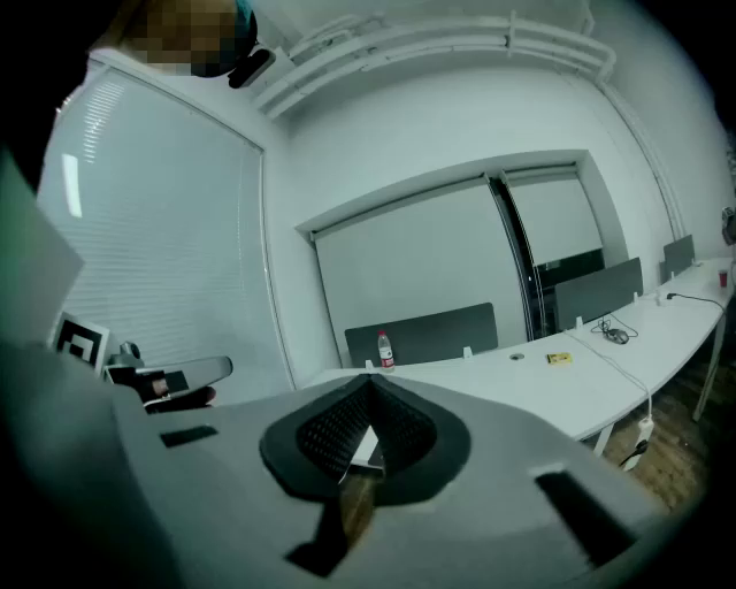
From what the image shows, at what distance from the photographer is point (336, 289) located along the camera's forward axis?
1.309 metres

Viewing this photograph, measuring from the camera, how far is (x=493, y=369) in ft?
2.044

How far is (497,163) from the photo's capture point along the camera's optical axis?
812mm

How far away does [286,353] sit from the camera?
0.943 metres

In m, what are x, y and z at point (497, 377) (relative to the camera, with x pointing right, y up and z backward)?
(0.520, -0.347, -0.557)

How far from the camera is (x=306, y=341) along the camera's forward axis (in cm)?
109.6

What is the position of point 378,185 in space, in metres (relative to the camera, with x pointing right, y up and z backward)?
(0.074, 0.694, -1.034)

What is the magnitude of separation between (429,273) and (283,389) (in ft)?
3.646

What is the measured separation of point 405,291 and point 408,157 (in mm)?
902

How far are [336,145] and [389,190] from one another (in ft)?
2.240

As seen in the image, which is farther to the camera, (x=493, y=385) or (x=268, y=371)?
(x=268, y=371)

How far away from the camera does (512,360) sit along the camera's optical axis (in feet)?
2.054

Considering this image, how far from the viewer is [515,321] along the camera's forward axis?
84.8cm

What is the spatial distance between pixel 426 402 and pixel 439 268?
107.2 centimetres

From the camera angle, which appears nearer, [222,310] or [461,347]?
[222,310]

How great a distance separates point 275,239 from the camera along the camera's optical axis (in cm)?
105.4

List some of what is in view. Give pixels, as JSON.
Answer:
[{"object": "water bottle", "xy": [383, 350]}]

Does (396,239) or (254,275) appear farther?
(396,239)
